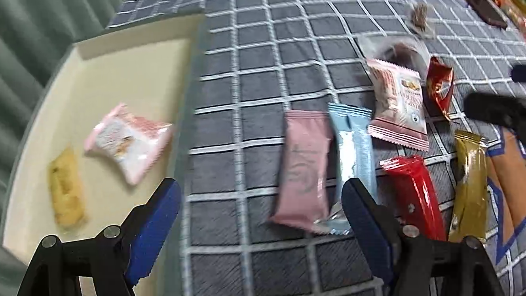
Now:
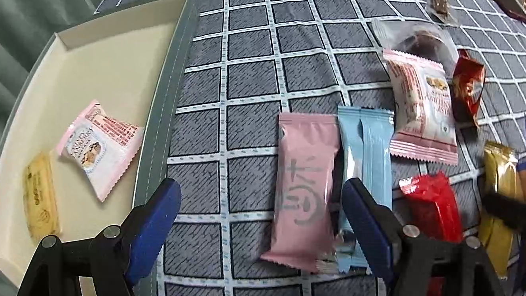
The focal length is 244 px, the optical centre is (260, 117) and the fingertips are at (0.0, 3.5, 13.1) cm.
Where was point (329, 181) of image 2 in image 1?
[324, 161]
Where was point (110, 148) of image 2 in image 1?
[140, 141]
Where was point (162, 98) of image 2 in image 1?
[186, 100]
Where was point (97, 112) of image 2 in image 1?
[126, 112]
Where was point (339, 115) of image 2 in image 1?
[330, 111]
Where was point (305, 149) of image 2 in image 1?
[305, 137]
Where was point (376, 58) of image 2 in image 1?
[361, 67]
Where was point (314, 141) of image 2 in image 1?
[311, 131]
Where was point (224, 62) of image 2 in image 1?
[235, 72]
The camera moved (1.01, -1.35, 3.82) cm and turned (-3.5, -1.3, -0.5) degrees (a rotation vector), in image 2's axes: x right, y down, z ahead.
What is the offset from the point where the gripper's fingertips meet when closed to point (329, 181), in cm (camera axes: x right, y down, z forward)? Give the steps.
In image 1: (324, 161)
Lens distortion: small
Corrected for the turn = (324, 161) rotated by (3.5, 1.3, 0.5) degrees = (329, 147)
Shift in y = 147 - 181 = -34 px
Pixels from centre = 147 - 117 = 30 px
Depth = (focal length * move down - pixels from centre * move ahead) / shift = (244 * (-1.35) - 30 * 3.82) / (-34) = (-329.4 - 114.6) / (-34) = -444 / (-34) = 13.1 cm
Right of the camera ≈ 3.9 cm
Down from the camera ≈ 3.6 cm
Offset = (right, down, depth) - fingertips = (3.9, 3.6, 13.1) - (0.0, 3.5, 13.1) = (3.9, 0.1, 0.0) cm
If I closed now, would that point be between the fingertips? maybe
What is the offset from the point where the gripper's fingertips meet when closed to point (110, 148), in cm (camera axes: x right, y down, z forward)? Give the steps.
In image 1: (140, 141)
Lens distortion: too large to triangulate
Depth ≈ 13.8 cm
Right of the camera ≈ -10.0 cm
Down from the camera ≈ 2.0 cm
Offset = (right, down, depth) - fingertips = (-10.0, 2.0, 13.8) - (0.0, 3.5, 13.1) = (-10.0, -1.5, 0.7) cm
If I closed now, would that point be between the fingertips? no
